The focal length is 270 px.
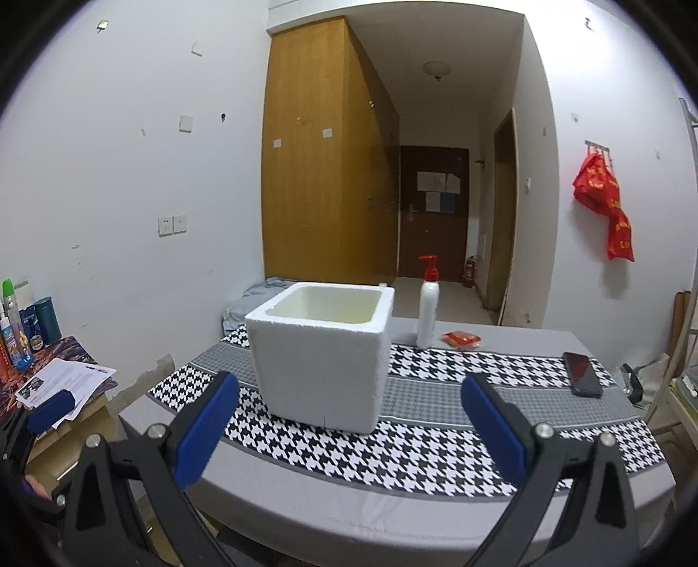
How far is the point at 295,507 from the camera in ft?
0.720

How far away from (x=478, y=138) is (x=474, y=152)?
258 mm

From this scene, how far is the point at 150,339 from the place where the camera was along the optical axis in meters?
0.981

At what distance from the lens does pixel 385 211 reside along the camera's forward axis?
9.450 feet

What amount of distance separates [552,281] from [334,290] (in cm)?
137.0

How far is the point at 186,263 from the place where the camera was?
1.160 m

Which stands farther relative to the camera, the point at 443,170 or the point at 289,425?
the point at 443,170

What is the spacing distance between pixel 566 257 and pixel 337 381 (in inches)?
58.66

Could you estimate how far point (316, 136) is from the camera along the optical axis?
144.5cm

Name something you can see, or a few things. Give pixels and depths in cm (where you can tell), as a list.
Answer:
- red packet (461,339): 55.2 cm
- white pump bottle (428,312): 53.5 cm
- black phone (583,374)

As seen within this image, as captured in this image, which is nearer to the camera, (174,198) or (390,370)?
(390,370)

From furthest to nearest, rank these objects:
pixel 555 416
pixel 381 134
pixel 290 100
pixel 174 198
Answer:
pixel 381 134, pixel 290 100, pixel 174 198, pixel 555 416

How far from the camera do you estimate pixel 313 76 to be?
130.6 centimetres

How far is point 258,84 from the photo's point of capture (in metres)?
1.330

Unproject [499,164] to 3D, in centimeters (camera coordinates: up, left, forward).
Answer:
(140.8, -159.5, 225.2)

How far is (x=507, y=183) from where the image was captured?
2256mm

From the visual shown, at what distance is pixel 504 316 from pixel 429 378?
2.008 meters

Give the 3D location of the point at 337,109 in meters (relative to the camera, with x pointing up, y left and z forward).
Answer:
(1.157, 0.073, 1.352)
